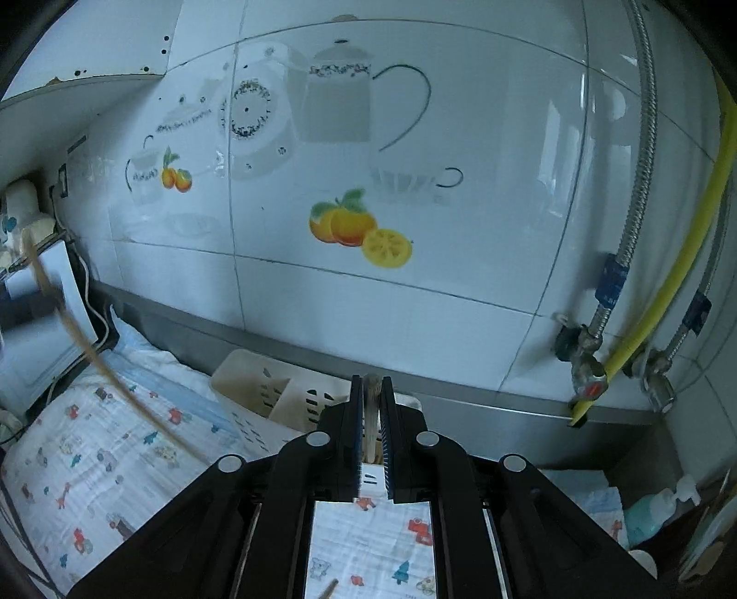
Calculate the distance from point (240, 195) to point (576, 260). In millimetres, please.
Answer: 335
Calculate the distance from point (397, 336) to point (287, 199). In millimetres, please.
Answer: 177
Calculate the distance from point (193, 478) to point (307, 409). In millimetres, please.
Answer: 192
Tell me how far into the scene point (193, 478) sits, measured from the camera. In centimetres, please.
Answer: 26.5
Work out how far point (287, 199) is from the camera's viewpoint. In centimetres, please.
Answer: 24.8
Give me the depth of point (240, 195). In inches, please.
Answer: 10.1
